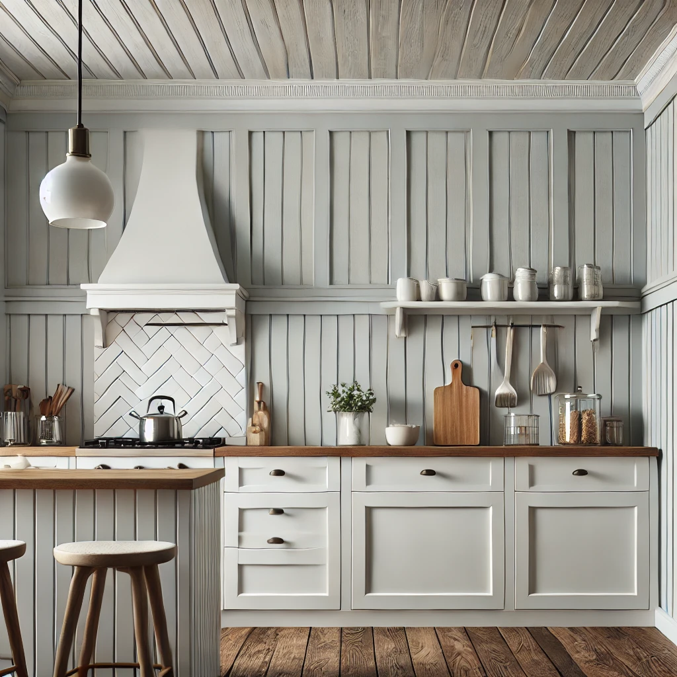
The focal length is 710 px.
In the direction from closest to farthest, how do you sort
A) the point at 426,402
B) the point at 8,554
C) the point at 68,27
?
the point at 8,554, the point at 68,27, the point at 426,402

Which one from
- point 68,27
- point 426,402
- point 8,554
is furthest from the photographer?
point 426,402

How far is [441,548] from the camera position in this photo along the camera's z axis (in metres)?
3.54

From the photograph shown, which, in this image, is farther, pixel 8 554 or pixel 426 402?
pixel 426 402

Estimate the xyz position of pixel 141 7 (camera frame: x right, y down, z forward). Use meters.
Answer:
(-0.88, -1.47, 3.18)

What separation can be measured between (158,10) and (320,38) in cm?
77

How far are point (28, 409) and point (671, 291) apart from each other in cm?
345

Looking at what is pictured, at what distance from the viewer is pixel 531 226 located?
400 centimetres

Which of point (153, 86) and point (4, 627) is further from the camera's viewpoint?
point (153, 86)

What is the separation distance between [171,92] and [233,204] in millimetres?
710

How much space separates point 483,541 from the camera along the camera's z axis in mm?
3547

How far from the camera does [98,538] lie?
7.97ft

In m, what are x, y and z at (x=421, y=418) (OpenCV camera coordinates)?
(0.46, 0.44, 3.96)

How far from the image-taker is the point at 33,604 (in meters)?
2.42

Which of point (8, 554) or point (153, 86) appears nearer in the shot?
point (8, 554)

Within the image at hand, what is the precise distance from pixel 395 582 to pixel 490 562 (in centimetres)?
48

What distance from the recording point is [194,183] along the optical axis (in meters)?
3.95

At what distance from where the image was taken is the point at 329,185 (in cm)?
402

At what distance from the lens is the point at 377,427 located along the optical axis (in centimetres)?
396

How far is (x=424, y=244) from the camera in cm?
402

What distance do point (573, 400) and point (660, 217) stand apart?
3.50ft

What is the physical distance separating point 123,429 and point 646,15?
3316 mm

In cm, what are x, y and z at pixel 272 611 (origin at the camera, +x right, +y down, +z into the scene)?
(-33, 136, 355)
